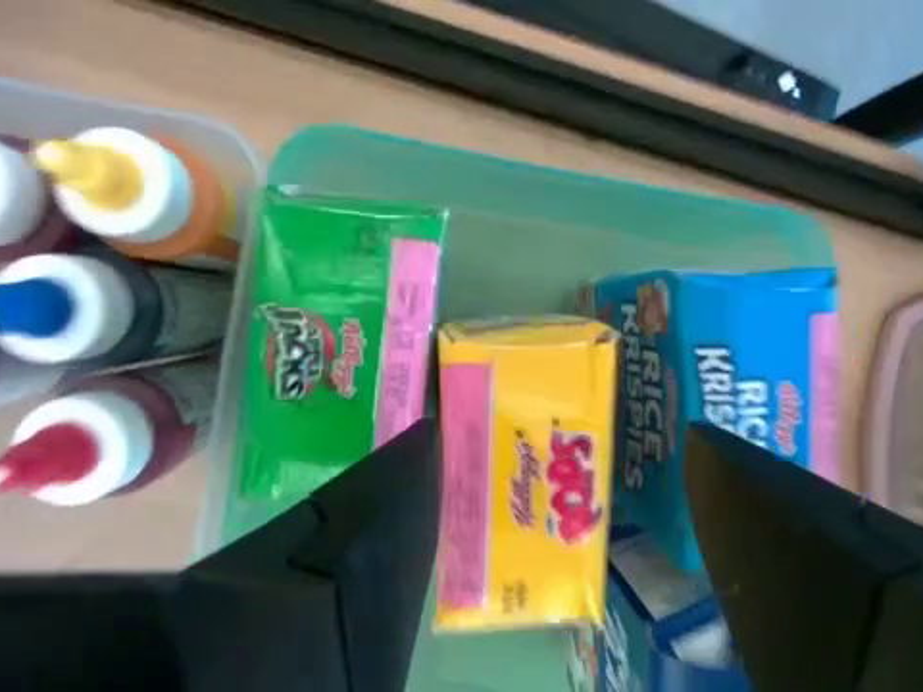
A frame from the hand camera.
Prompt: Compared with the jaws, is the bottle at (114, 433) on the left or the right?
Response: Left, I think.

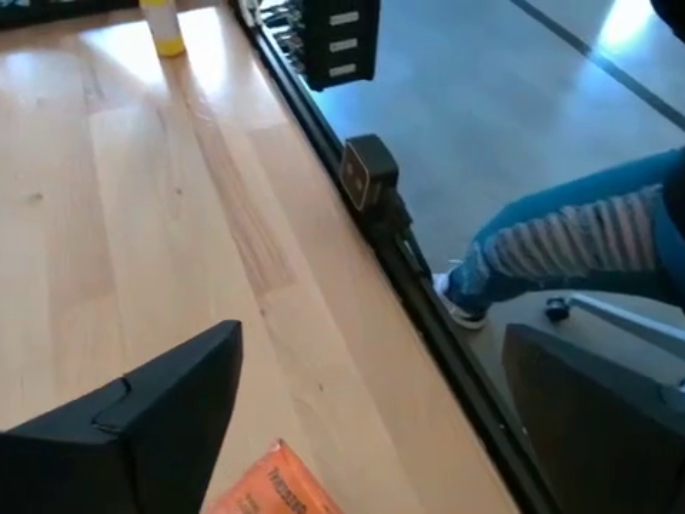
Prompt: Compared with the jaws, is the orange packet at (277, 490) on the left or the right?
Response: Left, I think.

